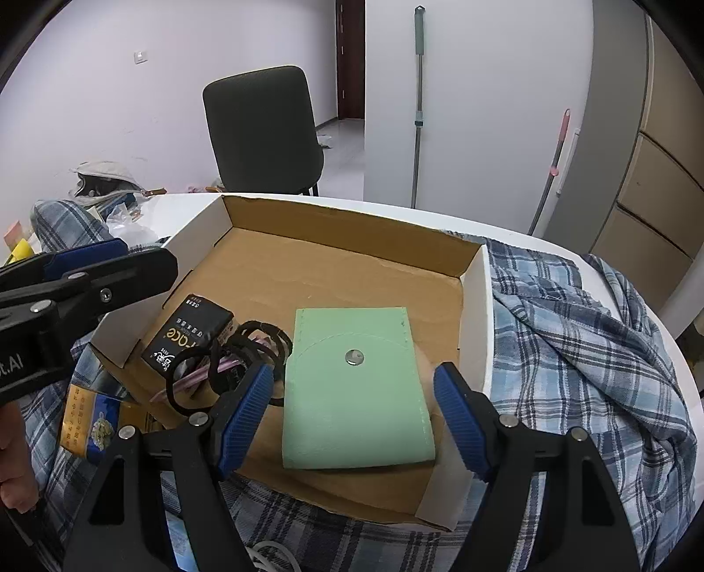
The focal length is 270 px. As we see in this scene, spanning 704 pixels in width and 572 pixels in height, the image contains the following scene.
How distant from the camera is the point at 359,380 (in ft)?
0.43

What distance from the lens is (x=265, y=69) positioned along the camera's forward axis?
0.60 m

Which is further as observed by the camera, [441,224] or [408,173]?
[408,173]

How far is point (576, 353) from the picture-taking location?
15.1 centimetres

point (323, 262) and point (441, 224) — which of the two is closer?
point (323, 262)

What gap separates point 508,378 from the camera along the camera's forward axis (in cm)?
15.9

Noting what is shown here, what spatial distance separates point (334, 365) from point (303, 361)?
0.055ft

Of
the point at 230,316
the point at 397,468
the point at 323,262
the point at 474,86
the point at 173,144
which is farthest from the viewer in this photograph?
the point at 173,144

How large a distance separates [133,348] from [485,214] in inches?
53.85

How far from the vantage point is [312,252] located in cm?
23.0

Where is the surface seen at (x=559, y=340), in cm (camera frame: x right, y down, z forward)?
(16.3, 3.7, 16.3)

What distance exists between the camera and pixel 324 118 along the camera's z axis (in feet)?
10.10

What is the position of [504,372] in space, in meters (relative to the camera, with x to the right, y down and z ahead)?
(0.107, 0.055, 0.162)

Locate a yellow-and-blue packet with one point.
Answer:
[89, 424]

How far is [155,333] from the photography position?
0.17 meters

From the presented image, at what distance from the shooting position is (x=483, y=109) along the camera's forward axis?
819mm

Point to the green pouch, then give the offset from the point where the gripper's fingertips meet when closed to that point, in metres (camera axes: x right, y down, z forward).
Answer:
[357, 391], offset (0.002, 0.012, -0.002)

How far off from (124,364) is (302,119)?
92.5cm

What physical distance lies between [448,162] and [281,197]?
1020mm
